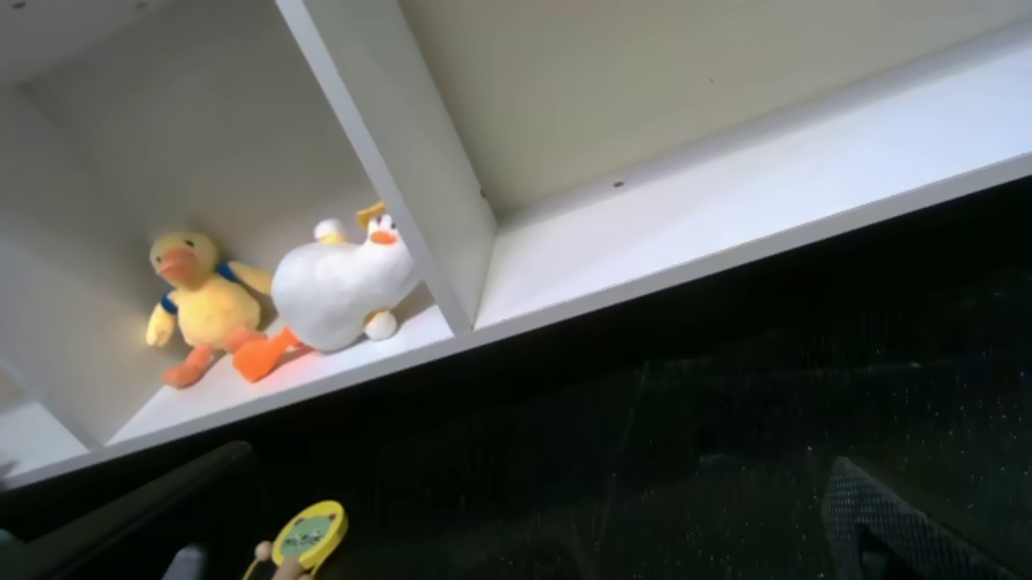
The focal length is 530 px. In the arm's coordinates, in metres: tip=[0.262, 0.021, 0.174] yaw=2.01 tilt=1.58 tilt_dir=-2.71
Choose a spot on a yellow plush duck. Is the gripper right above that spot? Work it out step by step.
Yellow plush duck: pixel (213, 305)
Spot straight below the gripper: below the picture
Error right in the picture ≈ -0.296 m
Error up in the picture ≈ 0.311 m
Picture right, in the arm's axes = (cos(yaw), sin(yaw)) = (cos(2.01), sin(2.01)) = (-0.425, 0.905)
Picture up, in the arm's axes = (-sin(yaw), cos(yaw)) = (-0.905, -0.425)
Move = error right * picture right + error up * picture up = -0.296 * (-0.425, 0.905) + 0.311 * (-0.905, -0.425) = (-0.156, -0.400) m
Goal = tip + move = (0.262, 0.021) + (-0.156, -0.400) = (0.106, -0.379) m
Length of the move = sqrt((-0.156)^2 + (-0.400)^2) = 0.429 m
Lined up (within 0.02 m)? 0.429 >= 0.02, so no
